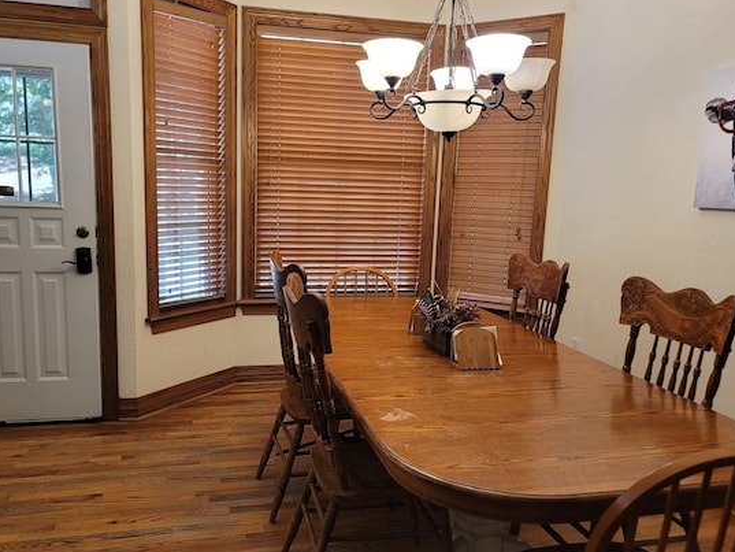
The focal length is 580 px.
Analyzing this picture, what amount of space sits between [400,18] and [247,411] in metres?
2.69

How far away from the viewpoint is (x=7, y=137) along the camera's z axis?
2.92 metres

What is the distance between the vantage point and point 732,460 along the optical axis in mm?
1039

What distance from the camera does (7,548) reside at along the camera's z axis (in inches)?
82.7

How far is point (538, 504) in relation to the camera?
1.16 metres

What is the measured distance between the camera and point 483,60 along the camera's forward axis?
209 cm

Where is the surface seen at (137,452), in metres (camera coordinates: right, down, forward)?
(-1.16, 0.89, 2.89)

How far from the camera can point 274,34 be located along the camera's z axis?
12.2 feet

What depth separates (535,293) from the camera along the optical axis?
2.68 meters

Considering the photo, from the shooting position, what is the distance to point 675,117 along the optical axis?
295 cm

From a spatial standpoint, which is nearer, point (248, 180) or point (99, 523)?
point (99, 523)

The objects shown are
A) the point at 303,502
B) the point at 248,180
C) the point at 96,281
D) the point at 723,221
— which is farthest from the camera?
the point at 248,180

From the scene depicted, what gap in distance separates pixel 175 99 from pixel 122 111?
0.39 metres

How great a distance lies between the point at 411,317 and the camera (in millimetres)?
2488

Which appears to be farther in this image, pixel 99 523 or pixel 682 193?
pixel 682 193

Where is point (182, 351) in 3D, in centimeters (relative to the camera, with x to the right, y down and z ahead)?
(-113, 46, 353)

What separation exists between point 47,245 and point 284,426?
1.64 meters

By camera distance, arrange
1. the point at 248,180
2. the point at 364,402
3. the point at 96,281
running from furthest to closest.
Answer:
the point at 248,180 > the point at 96,281 > the point at 364,402

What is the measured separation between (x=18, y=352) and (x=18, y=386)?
192 mm

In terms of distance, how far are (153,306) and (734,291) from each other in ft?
9.54

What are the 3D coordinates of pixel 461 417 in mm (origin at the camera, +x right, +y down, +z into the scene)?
(248, 372, 1539)

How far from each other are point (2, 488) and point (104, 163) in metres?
1.64

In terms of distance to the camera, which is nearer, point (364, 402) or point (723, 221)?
point (364, 402)
